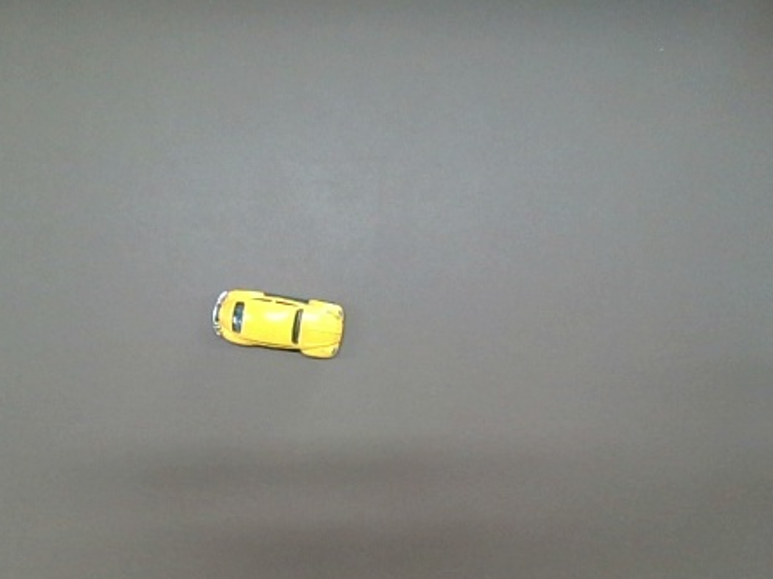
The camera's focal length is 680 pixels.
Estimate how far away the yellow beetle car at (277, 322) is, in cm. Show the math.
Real span ≈ 11.1 cm
Endpoints: (213, 311), (342, 333)
Apparent span = √((342 - 213)² + (333 - 311)²) = 131 px
Distance from the camera = focal length × real span / apparent span = 680 × 11.1 / 131 = 57.6 cm
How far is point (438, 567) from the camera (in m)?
0.615
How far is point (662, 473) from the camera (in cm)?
60.8
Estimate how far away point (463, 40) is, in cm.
56.9
